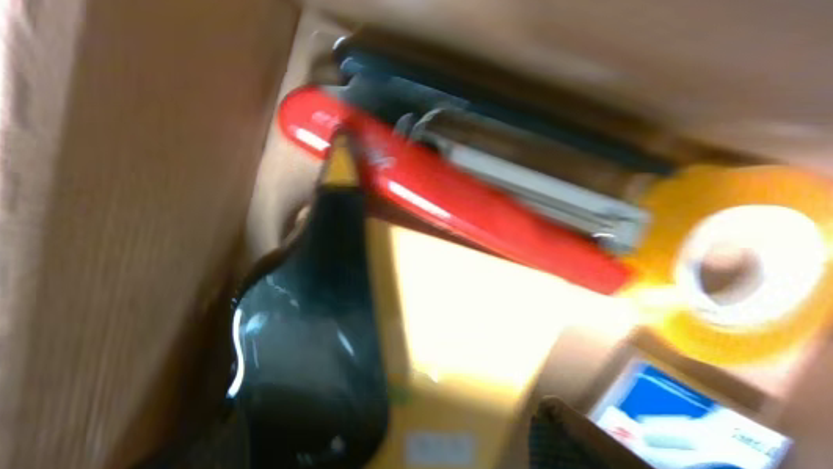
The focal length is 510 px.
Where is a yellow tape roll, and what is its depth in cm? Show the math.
Position in the image: (738, 327)
Edges: (743, 168), (743, 363)
Size in the image = 363 - 168 = 195 px
Actual size ≈ 5.6 cm
Depth = focal length × actual size / size in the image = 510 × 5.6 / 195 = 14.6 cm
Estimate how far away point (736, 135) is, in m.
0.125
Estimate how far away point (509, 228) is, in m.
0.136
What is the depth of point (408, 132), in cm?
13.1
